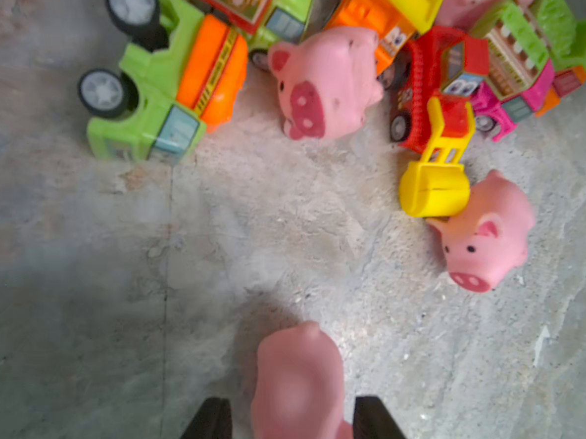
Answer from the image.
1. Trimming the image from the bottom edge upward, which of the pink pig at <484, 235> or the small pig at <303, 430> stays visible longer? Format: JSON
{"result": "the pink pig"}
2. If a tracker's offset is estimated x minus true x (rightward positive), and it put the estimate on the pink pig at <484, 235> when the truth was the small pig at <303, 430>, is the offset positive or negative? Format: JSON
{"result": "positive"}
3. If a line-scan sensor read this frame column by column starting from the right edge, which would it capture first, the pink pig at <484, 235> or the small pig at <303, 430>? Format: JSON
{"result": "the pink pig"}
